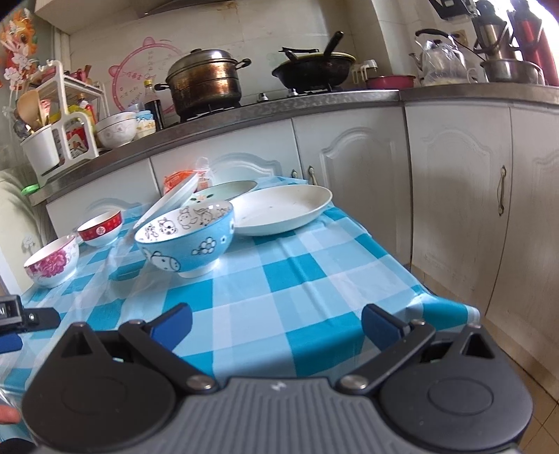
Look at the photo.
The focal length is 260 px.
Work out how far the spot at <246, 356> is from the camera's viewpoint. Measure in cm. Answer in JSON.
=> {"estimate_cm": 16.7}
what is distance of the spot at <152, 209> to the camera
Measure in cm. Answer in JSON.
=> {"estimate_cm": 56.0}
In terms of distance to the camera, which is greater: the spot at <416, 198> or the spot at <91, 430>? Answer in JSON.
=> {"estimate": "spot at <416, 198>"}
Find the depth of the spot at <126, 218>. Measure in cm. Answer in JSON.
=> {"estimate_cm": 64.3}
